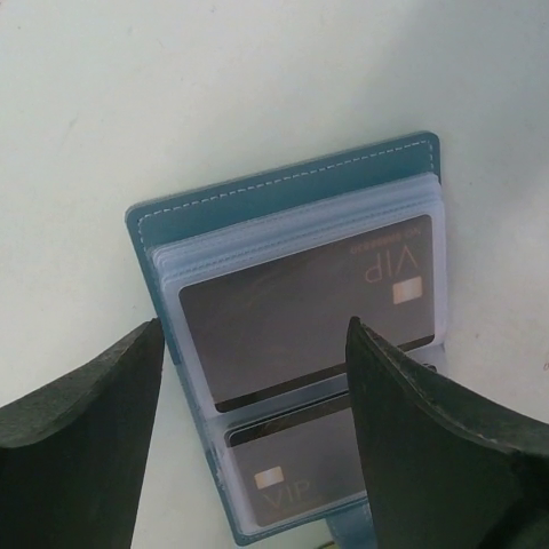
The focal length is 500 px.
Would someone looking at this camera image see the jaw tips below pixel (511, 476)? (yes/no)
No.
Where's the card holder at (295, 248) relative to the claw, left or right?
Right.
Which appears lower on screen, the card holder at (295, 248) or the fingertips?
In the picture, the fingertips appear lower than the card holder at (295, 248).
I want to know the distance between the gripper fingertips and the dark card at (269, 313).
Around 1.4 cm to the dark card at (269, 313).
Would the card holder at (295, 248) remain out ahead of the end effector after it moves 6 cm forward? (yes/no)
no
